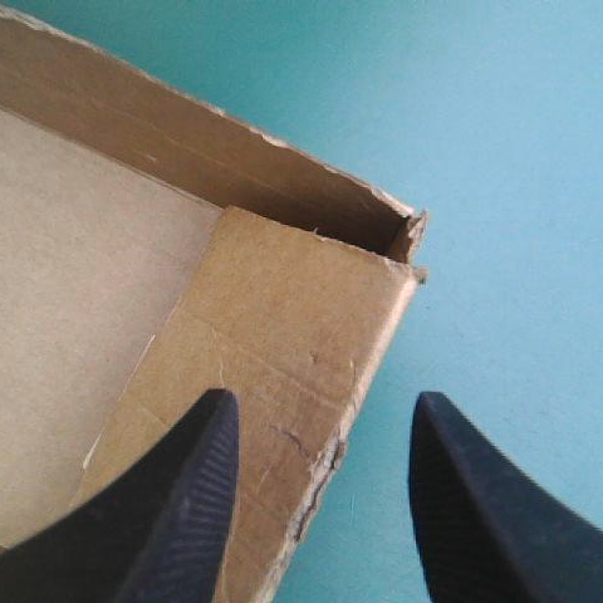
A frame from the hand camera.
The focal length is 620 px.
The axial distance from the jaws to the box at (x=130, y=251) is 6.5 inches.
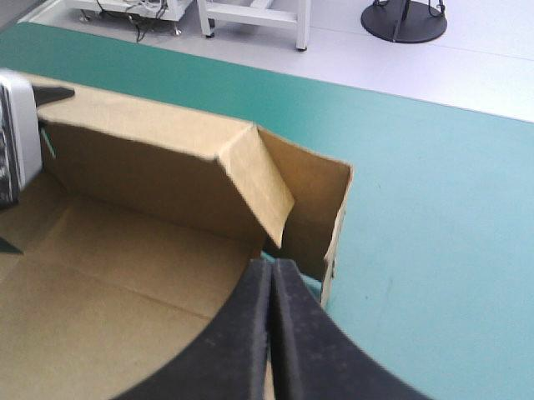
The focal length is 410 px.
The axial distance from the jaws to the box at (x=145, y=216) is 14.7 inches.
